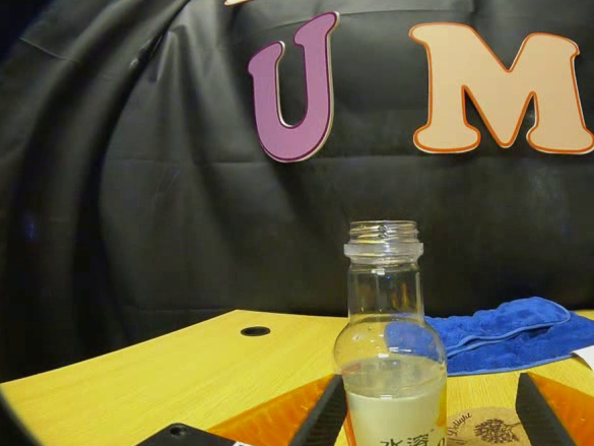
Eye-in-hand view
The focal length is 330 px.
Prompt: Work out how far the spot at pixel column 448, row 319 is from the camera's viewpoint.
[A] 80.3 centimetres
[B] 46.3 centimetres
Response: B

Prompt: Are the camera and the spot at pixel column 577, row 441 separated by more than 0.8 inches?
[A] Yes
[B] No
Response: A

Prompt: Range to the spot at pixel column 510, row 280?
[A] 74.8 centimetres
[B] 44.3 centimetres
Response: B

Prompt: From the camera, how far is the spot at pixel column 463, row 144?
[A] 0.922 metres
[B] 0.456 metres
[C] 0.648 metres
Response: B

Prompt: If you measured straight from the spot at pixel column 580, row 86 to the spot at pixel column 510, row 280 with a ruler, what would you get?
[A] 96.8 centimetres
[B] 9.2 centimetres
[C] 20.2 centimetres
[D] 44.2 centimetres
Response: D

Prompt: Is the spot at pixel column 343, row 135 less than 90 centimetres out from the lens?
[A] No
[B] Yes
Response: B

